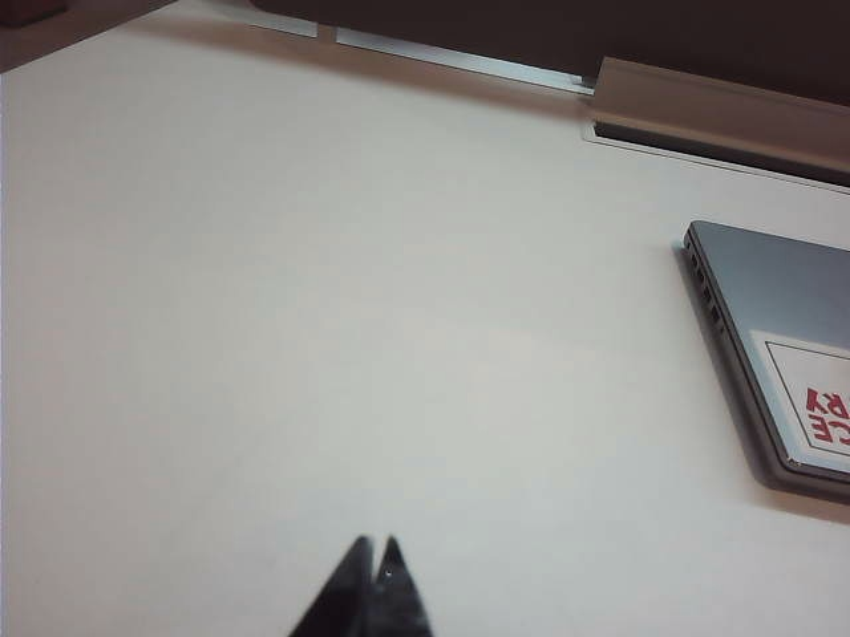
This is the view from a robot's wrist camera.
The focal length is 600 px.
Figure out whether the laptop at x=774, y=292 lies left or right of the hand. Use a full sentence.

The lateral correction needed for the laptop at x=774, y=292 is to the right.

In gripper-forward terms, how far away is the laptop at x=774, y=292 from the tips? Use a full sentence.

Along where the gripper points, the separation between its tips and the laptop at x=774, y=292 is 0.276 m.

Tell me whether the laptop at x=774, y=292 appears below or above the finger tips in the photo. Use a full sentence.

In the photo, the laptop at x=774, y=292 is above the finger tips.

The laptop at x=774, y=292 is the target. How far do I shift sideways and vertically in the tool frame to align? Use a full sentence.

The alignment correction needed for the laptop at x=774, y=292 in the tool frame is 0.217 m to the right and 0.089 m down.

